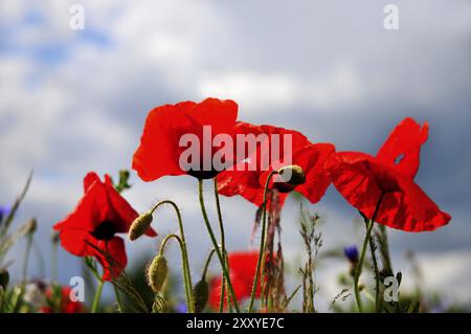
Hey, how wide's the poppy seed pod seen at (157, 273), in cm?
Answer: about 1.0 cm
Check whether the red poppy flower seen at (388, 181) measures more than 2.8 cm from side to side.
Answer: yep
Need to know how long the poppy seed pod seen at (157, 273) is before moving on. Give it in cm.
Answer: about 2.0 cm
